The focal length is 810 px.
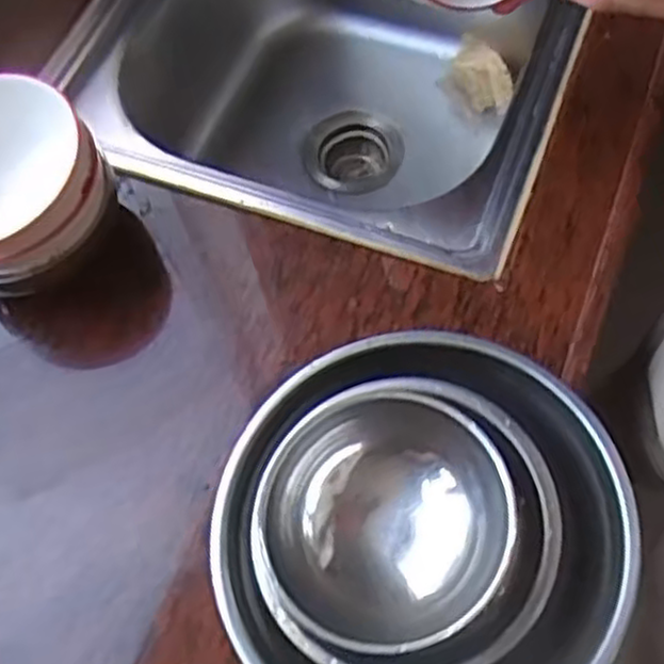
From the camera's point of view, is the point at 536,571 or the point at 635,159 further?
the point at 635,159

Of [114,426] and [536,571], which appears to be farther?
[114,426]

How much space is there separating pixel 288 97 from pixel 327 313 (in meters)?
0.46

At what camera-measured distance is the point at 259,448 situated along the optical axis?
471 millimetres

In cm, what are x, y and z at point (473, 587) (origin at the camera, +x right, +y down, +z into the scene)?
(6.6, 11.8, 37.5)

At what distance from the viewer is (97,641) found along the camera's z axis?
0.50 meters

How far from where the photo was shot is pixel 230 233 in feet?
2.01

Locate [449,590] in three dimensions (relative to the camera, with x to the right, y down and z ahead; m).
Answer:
(0.055, 0.120, 0.375)

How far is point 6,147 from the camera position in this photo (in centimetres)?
58.2

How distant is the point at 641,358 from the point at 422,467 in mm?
502

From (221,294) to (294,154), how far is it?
0.42m

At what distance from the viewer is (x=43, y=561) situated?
1.722ft

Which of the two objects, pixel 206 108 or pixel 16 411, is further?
pixel 206 108

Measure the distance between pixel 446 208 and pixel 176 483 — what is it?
0.956 ft

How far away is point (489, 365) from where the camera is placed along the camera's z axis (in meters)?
0.48

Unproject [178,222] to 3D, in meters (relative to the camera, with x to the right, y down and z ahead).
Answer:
(-0.116, -0.084, 0.621)

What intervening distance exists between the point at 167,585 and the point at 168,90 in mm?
535

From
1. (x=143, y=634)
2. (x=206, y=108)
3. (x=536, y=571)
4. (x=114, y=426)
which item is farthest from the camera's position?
(x=206, y=108)

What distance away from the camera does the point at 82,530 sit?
53.0cm

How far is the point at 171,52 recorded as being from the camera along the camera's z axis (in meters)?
0.82

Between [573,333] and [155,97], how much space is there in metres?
0.51

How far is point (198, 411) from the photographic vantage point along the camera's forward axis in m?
0.55

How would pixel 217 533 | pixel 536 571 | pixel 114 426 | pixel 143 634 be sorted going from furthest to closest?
pixel 114 426 > pixel 143 634 > pixel 217 533 > pixel 536 571
